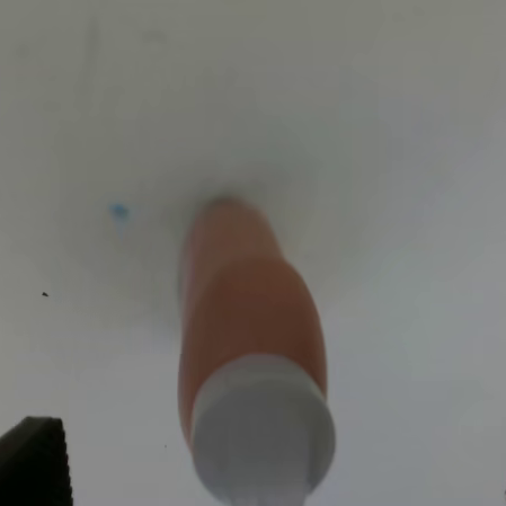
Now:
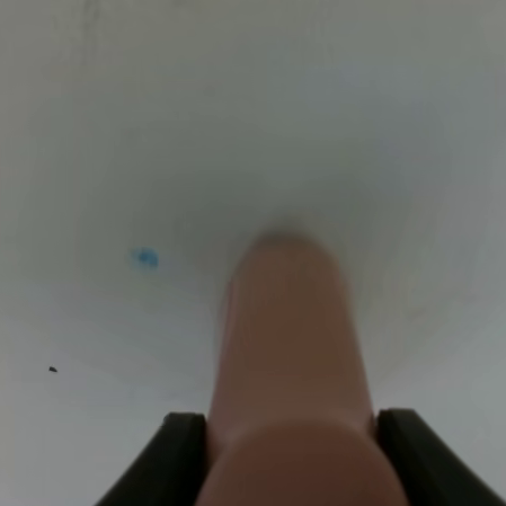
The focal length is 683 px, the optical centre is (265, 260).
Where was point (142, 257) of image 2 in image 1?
[117, 211]
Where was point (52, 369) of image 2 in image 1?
[45, 294]
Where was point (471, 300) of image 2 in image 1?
[347, 250]
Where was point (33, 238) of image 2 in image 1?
[38, 194]
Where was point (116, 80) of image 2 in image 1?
[106, 85]
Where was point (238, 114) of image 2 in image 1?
[189, 112]
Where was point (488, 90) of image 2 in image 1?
[354, 104]
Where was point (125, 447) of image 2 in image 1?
[97, 359]
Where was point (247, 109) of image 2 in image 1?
[195, 109]
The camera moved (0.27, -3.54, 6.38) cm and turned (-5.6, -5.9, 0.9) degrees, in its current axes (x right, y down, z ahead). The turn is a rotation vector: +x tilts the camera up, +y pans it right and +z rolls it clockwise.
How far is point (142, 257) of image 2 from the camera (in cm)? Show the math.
Match in image 1: (117, 211)
Lens distortion: small
With the camera's turn undone = (117, 211) rotated by (5.6, 5.9, -0.9) degrees = (187, 146)
Shift in y = 146 - 257 = -111 px
Pixels from centre = 146 - 260 = -114 px
Depth = (focal length * move down - pixels from centre * move ahead) / shift = (683 * (-3.54) - (-114) * 6.38) / (-111) = (-2417.82 - (-727.32)) / (-111) = -1690.5 / (-111) = 15.2 cm
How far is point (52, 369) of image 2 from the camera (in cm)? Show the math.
Match in image 1: (45, 294)
Lens distortion: small
With the camera's turn undone = (45, 294) rotated by (5.6, 5.9, -0.9) degrees = (121, 230)
Shift in y = 230 - 369 = -139 px
Pixels from centre = 230 - 260 = -30 px
Depth = (focal length * move down - pixels from centre * move ahead) / shift = (683 * (-3.54) - (-30) * 6.38) / (-139) = (-2417.82 - (-191.4)) / (-139) = -2226.42 / (-139) = 16.0 cm
